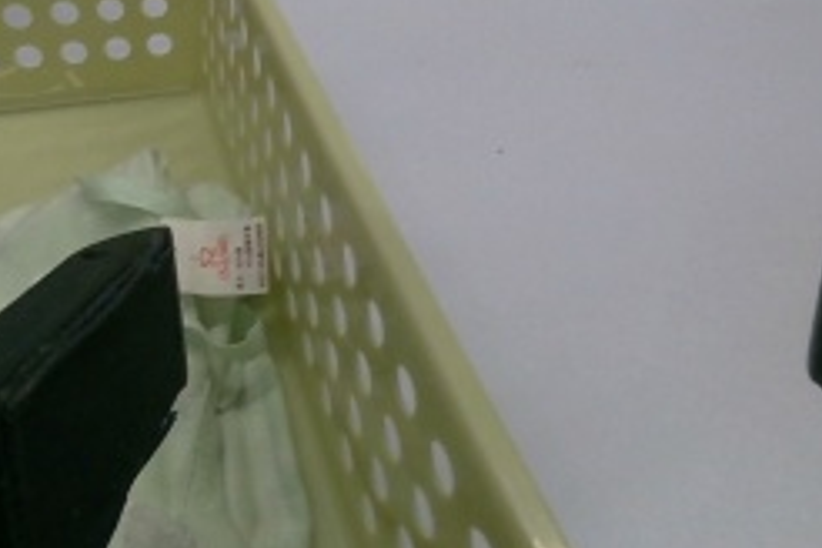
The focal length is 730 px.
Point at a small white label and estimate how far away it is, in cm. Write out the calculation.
Pixel: (222, 252)
Opposite edges: (215, 222), (215, 295)
Size in the image = 295 - 222 = 73 px
Real size ≈ 2.0 cm
Distance from the camera = focal length · real size / size in the image = 730 · 2.0 / 73 = 20.0 cm
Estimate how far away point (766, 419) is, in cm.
21.3
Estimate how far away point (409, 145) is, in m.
0.285
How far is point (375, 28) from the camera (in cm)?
34.5
